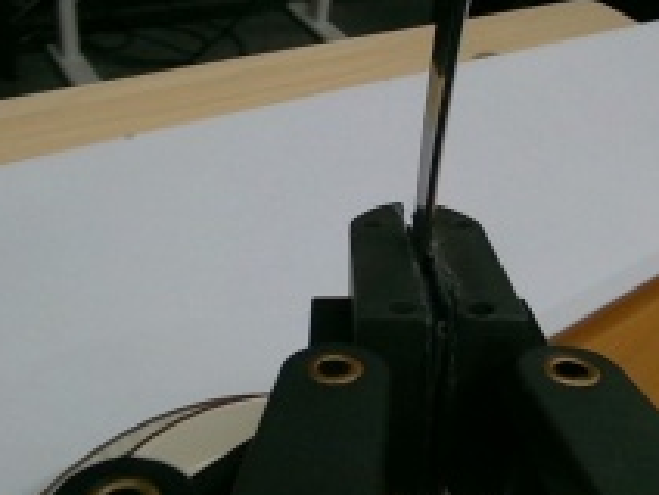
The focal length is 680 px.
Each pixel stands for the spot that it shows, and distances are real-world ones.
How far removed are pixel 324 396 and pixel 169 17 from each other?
2.00 meters

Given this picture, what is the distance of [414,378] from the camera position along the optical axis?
0.08 metres

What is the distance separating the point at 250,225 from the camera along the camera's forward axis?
14.33 inches

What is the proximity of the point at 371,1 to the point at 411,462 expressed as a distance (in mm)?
2277

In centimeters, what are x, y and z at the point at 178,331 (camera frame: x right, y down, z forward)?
(-6.7, 3.7, 30.8)

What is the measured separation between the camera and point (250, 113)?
1.446ft

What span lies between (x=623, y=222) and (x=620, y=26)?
37.9 cm

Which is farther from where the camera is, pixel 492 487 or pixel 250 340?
pixel 250 340

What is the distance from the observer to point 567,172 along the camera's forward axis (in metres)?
0.45

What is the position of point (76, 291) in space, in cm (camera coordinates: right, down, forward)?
(-11.6, 2.0, 31.6)

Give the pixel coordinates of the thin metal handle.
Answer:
(446,63)

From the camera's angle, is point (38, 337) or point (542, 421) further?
point (38, 337)

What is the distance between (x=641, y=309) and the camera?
0.35 metres

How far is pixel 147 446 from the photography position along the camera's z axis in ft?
0.61

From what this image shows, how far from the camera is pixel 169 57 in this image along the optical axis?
175.1 centimetres

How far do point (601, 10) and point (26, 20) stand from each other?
147.7cm

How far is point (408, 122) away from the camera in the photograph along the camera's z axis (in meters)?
0.46

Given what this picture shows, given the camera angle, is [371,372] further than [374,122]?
No
